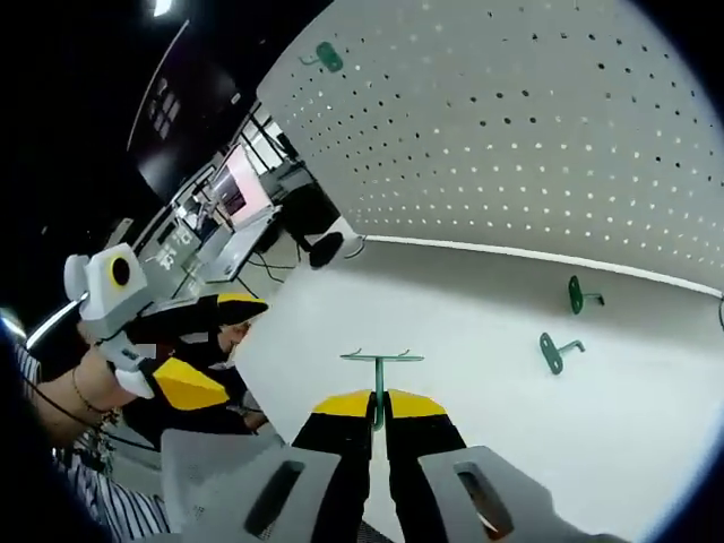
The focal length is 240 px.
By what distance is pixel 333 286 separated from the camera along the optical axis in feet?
1.449

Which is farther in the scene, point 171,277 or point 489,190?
point 171,277

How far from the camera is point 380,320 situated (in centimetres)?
33.0

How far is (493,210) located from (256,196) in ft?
2.122

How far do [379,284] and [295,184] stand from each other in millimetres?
2858

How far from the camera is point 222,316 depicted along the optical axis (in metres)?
0.184

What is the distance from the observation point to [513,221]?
247mm

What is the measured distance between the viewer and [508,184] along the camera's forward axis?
8.41 inches

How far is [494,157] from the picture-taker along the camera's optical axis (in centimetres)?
19.9

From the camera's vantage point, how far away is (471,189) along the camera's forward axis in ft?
0.822

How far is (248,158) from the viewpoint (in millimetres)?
540

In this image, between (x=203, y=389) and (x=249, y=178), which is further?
(x=249, y=178)

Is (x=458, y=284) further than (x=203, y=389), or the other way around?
(x=458, y=284)

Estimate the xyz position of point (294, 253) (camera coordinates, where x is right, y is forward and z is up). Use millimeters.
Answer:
(-959, 2662, 283)

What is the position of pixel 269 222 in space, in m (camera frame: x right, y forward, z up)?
(-0.300, 0.608, 0.156)

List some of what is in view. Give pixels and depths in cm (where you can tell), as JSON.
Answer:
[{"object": "green hook assembly", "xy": [379, 368]}, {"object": "table", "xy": [475, 339], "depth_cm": 24.1}]

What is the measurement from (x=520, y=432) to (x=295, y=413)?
28.5 cm

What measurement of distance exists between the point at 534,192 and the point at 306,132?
0.333m
